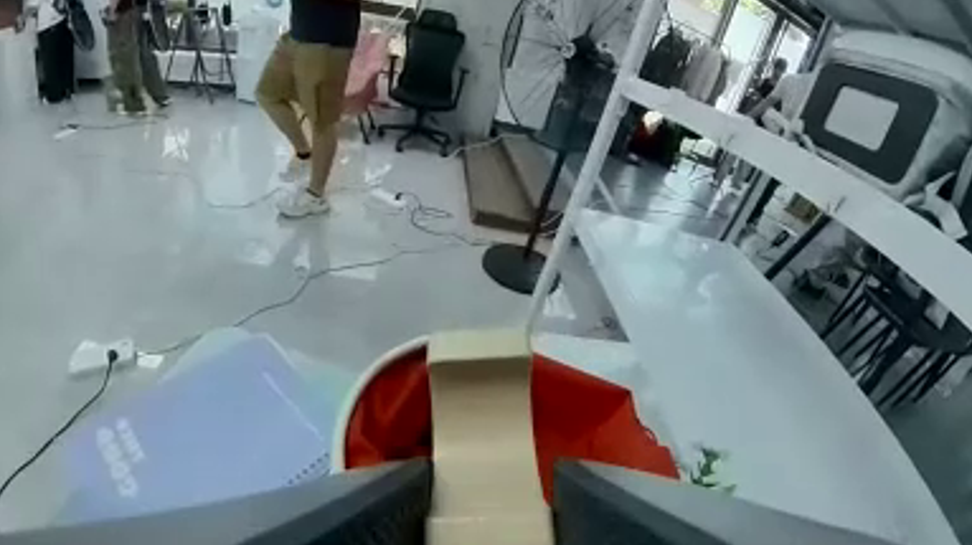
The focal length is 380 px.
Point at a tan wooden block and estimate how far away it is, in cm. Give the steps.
Location: (483, 444)
Endpoints: (432, 444), (534, 444)
Apparent size = 534 − 432 = 102 px
Physical size ≈ 2.8 cm
Depth = focal length × physical size / apparent size = 380 × 2.8 / 102 = 10.4 cm
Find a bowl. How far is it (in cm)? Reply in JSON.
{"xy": [615, 424], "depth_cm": 21.0}
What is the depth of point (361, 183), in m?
2.371
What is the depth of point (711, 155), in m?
4.658
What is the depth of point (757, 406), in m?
0.568
